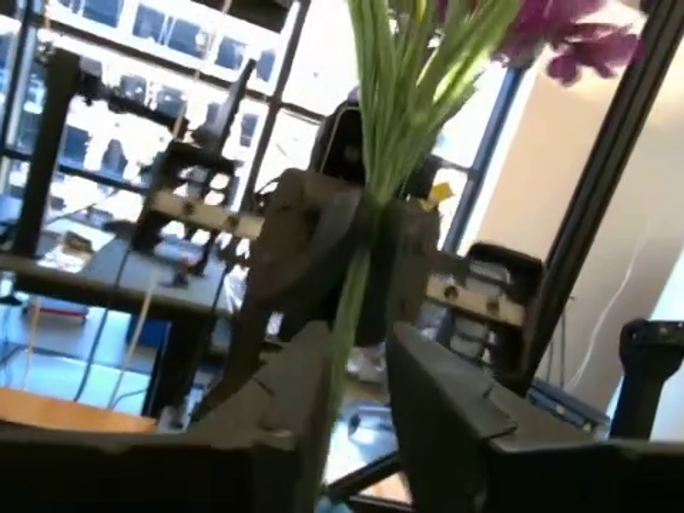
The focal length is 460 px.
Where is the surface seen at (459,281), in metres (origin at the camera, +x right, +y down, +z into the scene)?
(0.054, 0.012, 0.220)

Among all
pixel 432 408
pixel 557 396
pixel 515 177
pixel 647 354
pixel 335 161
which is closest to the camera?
pixel 432 408

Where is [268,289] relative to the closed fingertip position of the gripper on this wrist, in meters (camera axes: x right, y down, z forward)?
(-0.032, -0.006, 0.079)

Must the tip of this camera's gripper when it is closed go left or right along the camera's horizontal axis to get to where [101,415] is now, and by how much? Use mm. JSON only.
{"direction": "left", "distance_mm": 377}

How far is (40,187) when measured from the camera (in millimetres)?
838

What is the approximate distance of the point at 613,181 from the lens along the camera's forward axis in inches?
23.49

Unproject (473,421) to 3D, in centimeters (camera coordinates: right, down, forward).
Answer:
(1.8, 2.3, 6.5)

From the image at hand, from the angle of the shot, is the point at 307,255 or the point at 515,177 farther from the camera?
the point at 515,177

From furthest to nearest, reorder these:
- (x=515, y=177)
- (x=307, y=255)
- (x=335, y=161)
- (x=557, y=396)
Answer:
1. (x=515, y=177)
2. (x=557, y=396)
3. (x=335, y=161)
4. (x=307, y=255)

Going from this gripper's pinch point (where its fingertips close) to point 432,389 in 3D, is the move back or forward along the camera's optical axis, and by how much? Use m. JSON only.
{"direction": "back", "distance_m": 0.032}

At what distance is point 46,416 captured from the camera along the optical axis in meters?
0.633

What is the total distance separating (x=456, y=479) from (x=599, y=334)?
343.4cm

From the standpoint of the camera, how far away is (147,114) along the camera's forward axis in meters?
1.042

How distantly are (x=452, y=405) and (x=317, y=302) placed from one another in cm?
11.3

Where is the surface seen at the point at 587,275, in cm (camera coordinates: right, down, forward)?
(159.0, 12.6, 311.2)

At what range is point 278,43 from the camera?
3104mm

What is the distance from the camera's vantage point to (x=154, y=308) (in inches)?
35.20

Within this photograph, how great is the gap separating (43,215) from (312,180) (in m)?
0.866

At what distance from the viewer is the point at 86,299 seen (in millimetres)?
849

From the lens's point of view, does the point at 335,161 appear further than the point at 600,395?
No

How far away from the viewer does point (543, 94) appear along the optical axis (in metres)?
3.172

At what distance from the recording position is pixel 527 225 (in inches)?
127.98

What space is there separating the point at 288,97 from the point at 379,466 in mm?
2942

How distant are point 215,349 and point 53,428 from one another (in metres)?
0.381

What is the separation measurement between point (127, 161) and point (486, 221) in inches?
98.80

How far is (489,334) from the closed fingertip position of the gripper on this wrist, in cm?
13.5

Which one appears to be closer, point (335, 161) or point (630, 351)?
point (335, 161)
